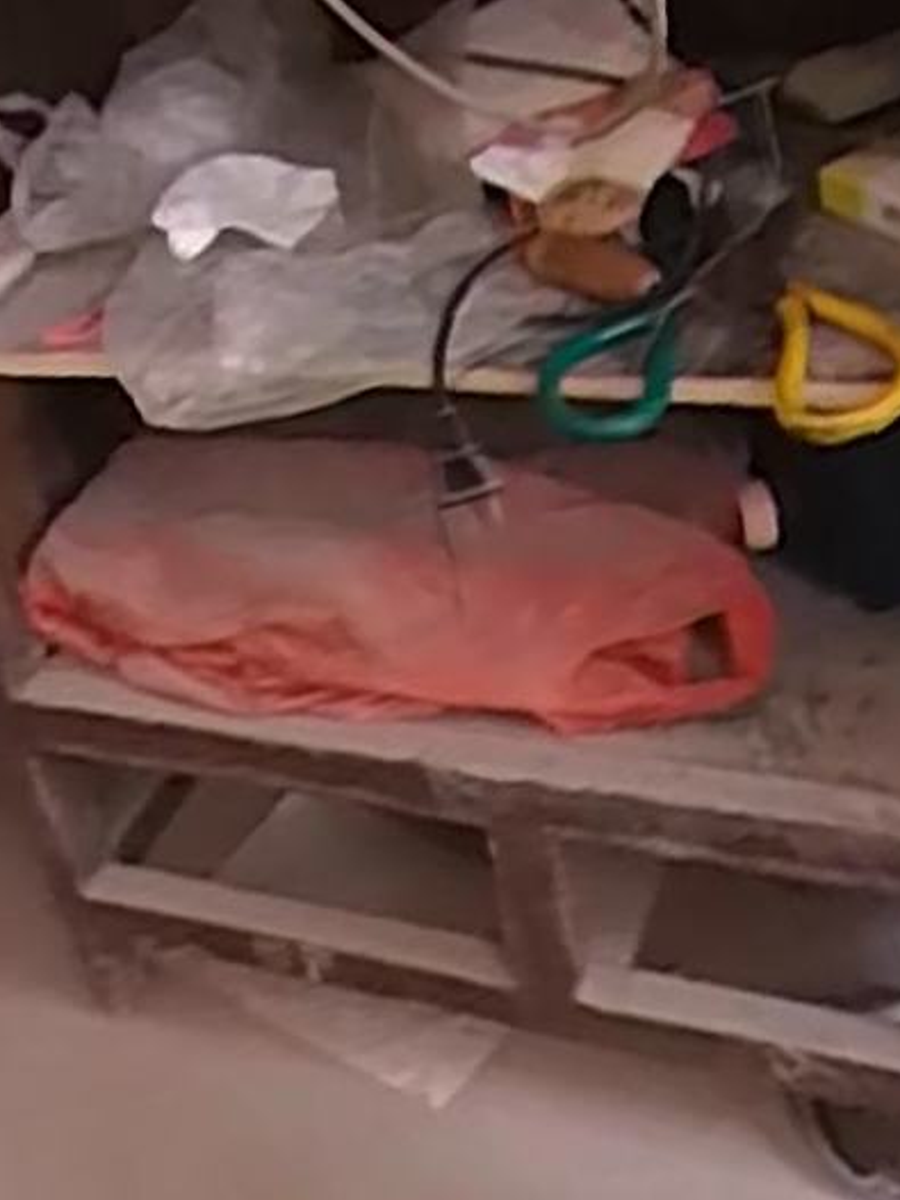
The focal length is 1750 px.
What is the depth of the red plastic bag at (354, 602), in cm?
90.2
